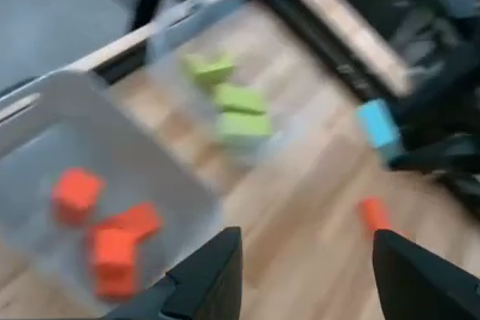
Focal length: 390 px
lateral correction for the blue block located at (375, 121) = Right.
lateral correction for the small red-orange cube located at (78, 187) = Left.
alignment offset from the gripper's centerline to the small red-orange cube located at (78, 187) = 18.0 cm left; 6.0 cm down.
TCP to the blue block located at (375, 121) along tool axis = 17.4 cm.
